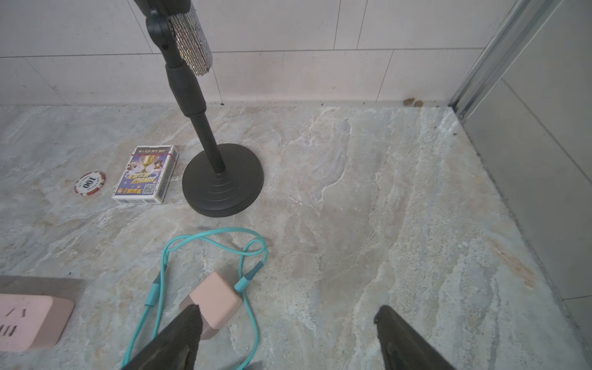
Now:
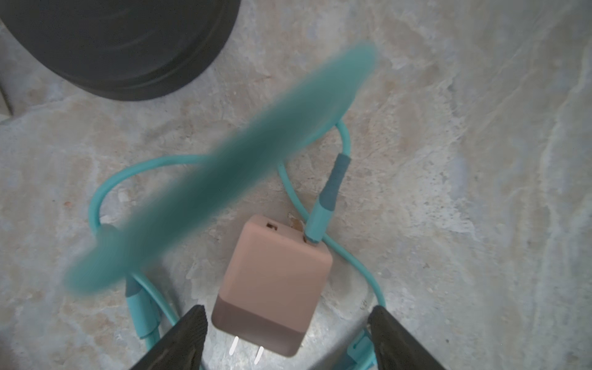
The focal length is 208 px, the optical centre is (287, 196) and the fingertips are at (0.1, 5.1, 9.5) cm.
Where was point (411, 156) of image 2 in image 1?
[295, 279]
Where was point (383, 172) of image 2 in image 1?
[281, 281]
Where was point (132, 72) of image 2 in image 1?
[208, 207]
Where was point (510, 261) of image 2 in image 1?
[330, 359]
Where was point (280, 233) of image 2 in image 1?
[224, 282]
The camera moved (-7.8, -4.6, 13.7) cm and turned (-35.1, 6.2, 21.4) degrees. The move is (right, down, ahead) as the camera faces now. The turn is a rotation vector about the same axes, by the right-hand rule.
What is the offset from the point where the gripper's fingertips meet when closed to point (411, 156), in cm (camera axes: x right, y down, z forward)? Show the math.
Match in image 1: (295, 279)
Lens distortion: small
Without the rotation = (295, 279) rotated by (35.1, -6.2, -21.4) degrees = (277, 145)
Parallax in x = 277 - 411 = -134 px
Pixels from centre = 277 - 287 = -10 px
Depth = (focal length * move right - pixels from centre * move ahead) / parallax = (208 * (-7.8) - (-10) * 13.7) / (-134) = (-1622.4 - (-137)) / (-134) = -1485.4 / (-134) = 11.1 cm
Right of the camera = (x - centre x) * depth / focal length = (411 - 287) * 11.1 / 208 = 6.6 cm
Down from the camera = (y - centre y) * depth / focal length = (156 - 196) * 11.1 / 208 = -2.1 cm
Offset = (right, down, depth) - fingertips = (6.6, -2.1, 11.1) - (0.1, 5.1, 9.5) = (6.5, -7.2, 1.6) cm
Between the fingers? no
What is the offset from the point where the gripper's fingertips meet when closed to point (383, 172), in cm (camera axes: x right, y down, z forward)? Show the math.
Match in image 1: (281, 281)
Lens distortion: small
Without the rotation = (281, 281) rotated by (35.1, -6.2, -21.4) degrees = (266, 152)
Parallax in x = 266 - 383 = -117 px
Pixels from centre = 266 - 287 = -21 px
Depth = (focal length * move right - pixels from centre * move ahead) / parallax = (208 * (-7.8) - (-21) * 13.7) / (-117) = (-1622.4 - (-287.7)) / (-117) = -1334.7 / (-117) = 11.4 cm
Right of the camera = (x - centre x) * depth / focal length = (383 - 287) * 11.4 / 208 = 5.3 cm
Down from the camera = (y - centre y) * depth / focal length = (172 - 196) * 11.4 / 208 = -1.3 cm
Offset = (right, down, depth) - fingertips = (5.3, -1.3, 11.4) - (0.1, 5.1, 9.5) = (5.2, -6.4, 1.9) cm
Between the fingers? no
